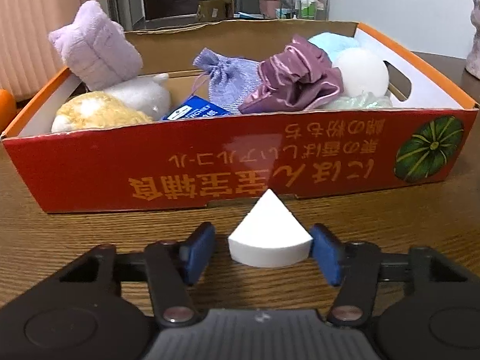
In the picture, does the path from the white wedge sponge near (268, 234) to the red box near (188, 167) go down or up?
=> up
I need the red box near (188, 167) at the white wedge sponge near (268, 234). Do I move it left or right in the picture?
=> right
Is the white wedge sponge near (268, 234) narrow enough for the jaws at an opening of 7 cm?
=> Yes.
